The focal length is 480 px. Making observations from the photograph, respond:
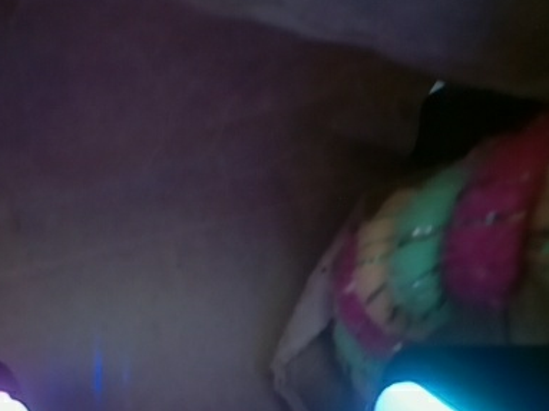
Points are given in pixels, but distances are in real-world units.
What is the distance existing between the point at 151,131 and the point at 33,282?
41 mm

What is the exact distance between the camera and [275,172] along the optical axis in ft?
0.353

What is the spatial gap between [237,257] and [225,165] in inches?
0.80

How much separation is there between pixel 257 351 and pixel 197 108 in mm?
54

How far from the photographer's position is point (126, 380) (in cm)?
8.8

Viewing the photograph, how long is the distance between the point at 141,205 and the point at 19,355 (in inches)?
1.53

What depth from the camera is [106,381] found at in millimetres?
86

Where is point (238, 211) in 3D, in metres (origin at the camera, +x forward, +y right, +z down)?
(0.103, -0.008, 0.001)

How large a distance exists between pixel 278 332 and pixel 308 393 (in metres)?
0.013

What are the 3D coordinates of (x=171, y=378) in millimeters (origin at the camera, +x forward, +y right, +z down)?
(90, -20, 34)

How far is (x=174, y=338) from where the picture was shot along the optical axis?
93 mm

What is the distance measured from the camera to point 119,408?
8.6 centimetres

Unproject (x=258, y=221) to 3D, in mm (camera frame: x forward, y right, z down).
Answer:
(104, -3, 3)

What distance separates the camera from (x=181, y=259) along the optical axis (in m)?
0.097

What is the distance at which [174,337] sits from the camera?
3.65 inches

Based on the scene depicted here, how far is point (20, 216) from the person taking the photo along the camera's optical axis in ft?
0.298

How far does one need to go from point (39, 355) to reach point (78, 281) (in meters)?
0.016

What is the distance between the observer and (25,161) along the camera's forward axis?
0.306ft
